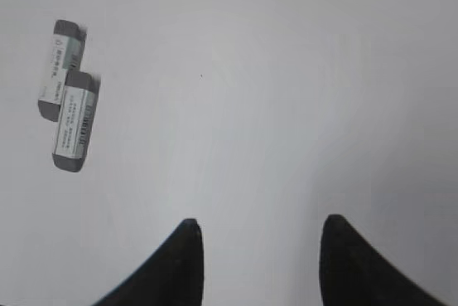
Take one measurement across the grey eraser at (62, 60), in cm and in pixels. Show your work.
True size ~ 6.6 cm
Edge pixels: (49, 120), (72, 22)
Size in pixels = sqrt((72 - 49)**2 + (120 - 22)**2) = 101 px
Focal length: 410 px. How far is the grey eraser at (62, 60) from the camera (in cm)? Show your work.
Distance = focal length * true size / size in pixels = 410 * 6.6 / 101 = 26.8 cm
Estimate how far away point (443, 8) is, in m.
0.26
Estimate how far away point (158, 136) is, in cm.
26.8
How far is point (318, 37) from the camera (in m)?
0.26
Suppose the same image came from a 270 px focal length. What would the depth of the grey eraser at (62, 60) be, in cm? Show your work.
Distance = focal length * true size / size in pixels = 270 * 6.6 / 101 = 17.6 cm
